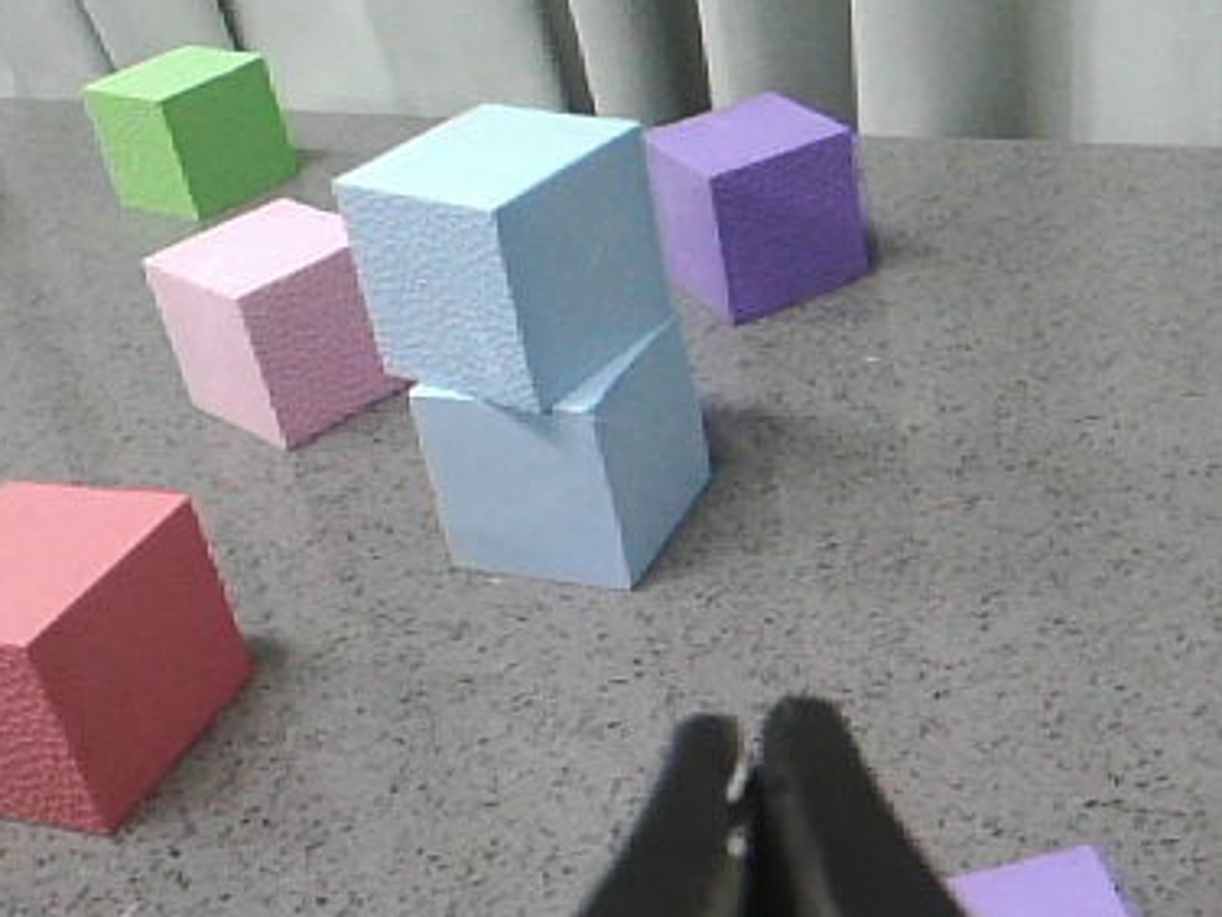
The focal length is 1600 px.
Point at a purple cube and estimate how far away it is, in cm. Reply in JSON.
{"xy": [758, 203], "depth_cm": 57.1}
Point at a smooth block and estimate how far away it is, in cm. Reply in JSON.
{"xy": [563, 473], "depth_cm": 43.9}
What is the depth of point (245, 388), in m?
0.55
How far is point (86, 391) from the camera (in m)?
0.61
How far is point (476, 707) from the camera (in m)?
0.42
